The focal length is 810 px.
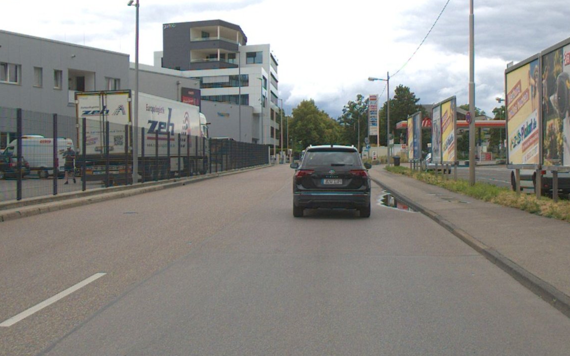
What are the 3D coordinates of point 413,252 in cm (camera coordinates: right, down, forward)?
(194, 108, 1224)

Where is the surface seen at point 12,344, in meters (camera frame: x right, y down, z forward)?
(-2.13, 1.24, 6.43)

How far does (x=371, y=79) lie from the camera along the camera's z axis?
233 feet

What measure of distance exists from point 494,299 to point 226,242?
5.98m

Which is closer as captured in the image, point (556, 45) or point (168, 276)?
point (168, 276)

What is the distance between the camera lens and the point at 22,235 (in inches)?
567

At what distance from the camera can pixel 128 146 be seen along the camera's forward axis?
2938 cm

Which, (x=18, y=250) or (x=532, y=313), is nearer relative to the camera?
(x=532, y=313)

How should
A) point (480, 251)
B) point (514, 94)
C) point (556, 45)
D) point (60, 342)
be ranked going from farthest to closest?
point (514, 94)
point (556, 45)
point (480, 251)
point (60, 342)

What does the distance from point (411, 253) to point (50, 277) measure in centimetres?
526

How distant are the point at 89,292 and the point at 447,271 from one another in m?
4.51

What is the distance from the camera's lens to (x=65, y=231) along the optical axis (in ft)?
50.0

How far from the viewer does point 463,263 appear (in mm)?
11123

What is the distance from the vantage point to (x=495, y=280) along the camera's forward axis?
9.71m

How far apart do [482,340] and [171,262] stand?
557cm

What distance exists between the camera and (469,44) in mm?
28684

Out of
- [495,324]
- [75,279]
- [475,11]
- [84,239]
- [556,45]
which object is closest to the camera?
[495,324]

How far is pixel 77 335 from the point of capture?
22.5 ft

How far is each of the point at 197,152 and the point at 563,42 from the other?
2849 cm

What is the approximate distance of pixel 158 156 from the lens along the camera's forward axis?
34.3 meters

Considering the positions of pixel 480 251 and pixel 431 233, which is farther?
pixel 431 233

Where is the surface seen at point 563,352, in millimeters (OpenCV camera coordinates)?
(2180, 1300, 6340)

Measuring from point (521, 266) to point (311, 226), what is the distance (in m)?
6.69
